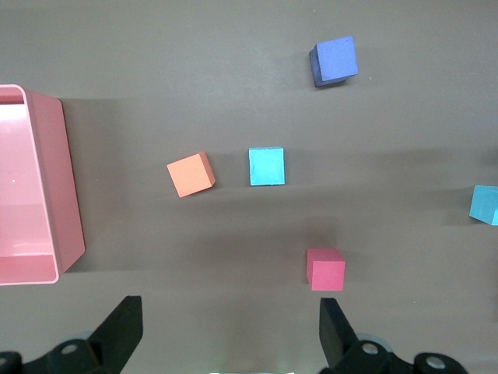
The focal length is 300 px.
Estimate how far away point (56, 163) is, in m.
0.515
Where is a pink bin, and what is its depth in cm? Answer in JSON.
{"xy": [42, 241], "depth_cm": 59.6}
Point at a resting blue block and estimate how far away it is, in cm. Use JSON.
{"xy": [485, 199], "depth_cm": 55.3}
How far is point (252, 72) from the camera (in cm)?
53.5
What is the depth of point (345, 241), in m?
0.599
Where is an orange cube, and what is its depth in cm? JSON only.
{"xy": [191, 173], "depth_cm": 51.1}
